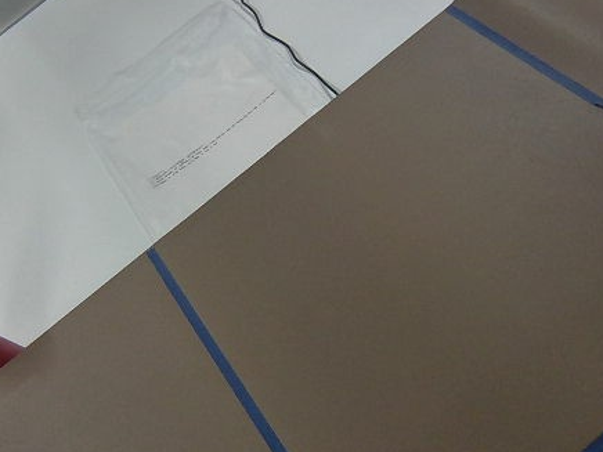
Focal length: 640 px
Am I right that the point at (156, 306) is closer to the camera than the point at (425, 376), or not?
no
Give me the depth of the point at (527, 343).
The camera is 0.488 metres from the point at (527, 343).
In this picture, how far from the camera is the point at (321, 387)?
Its depth is about 0.526 metres.
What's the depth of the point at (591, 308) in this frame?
Depth: 0.485 metres.
